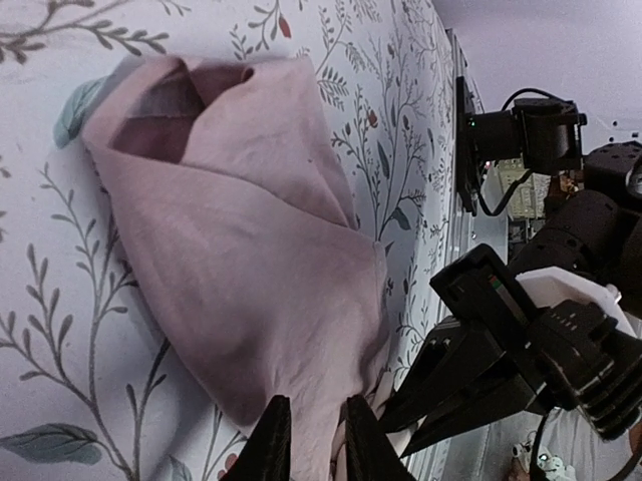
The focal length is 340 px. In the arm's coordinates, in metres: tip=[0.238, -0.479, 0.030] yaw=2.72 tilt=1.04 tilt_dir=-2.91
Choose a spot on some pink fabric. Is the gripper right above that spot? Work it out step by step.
Pink fabric: at (262, 280)
Where the gripper would land: (255, 389)
Error right in the image ≈ -0.010 m, after correcting for the viewing angle (in raw pixels, the point is right of the landing spot)
Error up in the image ≈ 0.039 m
Image right, in the arm's axes = (cos(yaw), sin(yaw)) = (cos(2.72), sin(2.72)) = (-0.912, 0.409)
Image up, in the arm's axes = (-sin(yaw), cos(yaw)) = (-0.409, -0.912)
Move = error right × image right + error up × image up = -0.010 × (-0.912, 0.409) + 0.039 × (-0.409, -0.912) = (-0.007, -0.040) m
Goal = tip + move = (0.238, -0.479) + (-0.007, -0.040) = (0.231, -0.519) m
Length of the move = √((-0.007)² + (-0.040)²) = 0.041 m
Lined up (within 0.02 m)? 0.041 ≥ 0.02, so no
